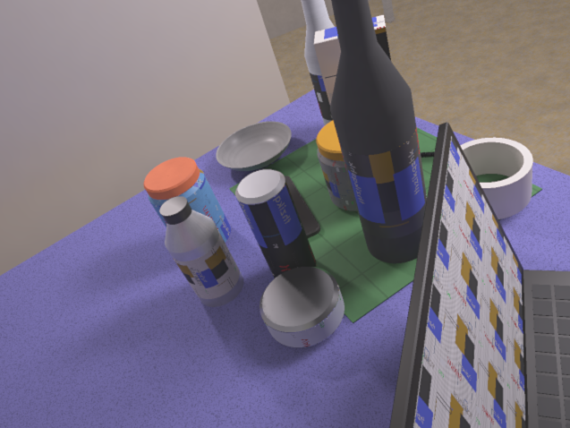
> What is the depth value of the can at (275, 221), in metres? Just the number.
0.495
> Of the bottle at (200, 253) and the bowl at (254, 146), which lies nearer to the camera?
bottle
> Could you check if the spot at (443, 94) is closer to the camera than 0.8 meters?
Nope
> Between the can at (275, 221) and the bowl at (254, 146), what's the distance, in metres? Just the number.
0.342
